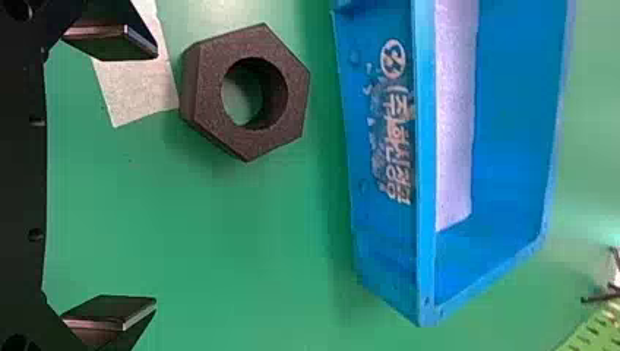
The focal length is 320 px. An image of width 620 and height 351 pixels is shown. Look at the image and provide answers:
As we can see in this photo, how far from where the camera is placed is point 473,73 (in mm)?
399

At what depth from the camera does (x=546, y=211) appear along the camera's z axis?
38.2 cm

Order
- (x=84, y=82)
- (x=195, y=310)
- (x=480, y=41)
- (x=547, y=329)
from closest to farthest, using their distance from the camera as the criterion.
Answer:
(x=84, y=82), (x=195, y=310), (x=480, y=41), (x=547, y=329)

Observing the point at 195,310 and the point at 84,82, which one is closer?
the point at 84,82

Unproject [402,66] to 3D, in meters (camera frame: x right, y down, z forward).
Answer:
(0.074, -0.091, 0.256)

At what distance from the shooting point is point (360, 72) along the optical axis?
0.998 feet

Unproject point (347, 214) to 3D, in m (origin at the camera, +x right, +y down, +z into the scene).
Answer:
(0.041, 0.041, 0.360)

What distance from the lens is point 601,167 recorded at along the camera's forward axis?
728mm

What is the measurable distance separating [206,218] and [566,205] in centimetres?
74.3

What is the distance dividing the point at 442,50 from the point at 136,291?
1.305 ft

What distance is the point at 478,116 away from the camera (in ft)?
1.359

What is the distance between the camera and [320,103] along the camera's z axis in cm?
31.3

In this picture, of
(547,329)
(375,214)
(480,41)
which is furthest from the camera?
(547,329)

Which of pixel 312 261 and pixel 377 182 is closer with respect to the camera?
pixel 377 182

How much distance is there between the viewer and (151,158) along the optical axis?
249mm

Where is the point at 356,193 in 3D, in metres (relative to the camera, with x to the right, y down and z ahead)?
(0.048, 0.016, 0.339)

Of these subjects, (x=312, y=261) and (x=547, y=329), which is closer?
(x=312, y=261)

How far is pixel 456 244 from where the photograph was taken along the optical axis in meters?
0.399

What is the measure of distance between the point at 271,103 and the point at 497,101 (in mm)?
295

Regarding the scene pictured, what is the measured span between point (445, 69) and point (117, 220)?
371mm

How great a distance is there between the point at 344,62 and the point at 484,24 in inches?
8.26

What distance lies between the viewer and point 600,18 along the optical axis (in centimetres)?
57.8

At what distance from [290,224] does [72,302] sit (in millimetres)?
190
